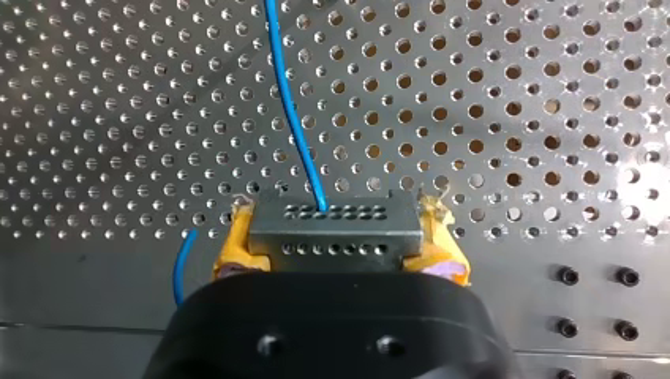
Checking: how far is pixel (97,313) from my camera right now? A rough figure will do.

The depth is 35 cm.

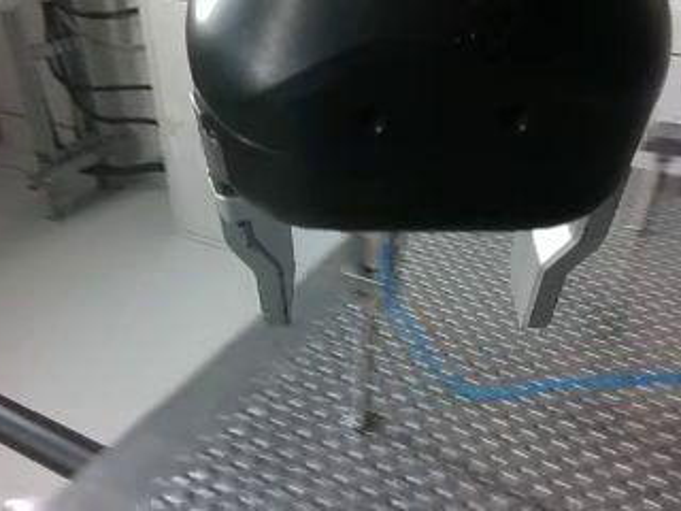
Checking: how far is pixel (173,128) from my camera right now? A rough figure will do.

The depth is 180 cm.

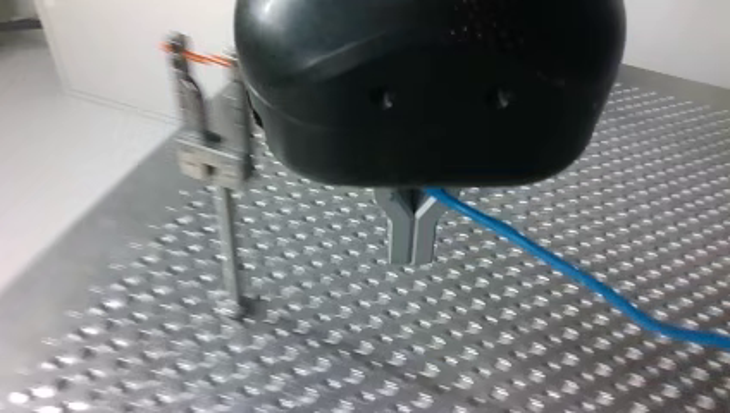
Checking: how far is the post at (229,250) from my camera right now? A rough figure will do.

The depth is 28 cm.

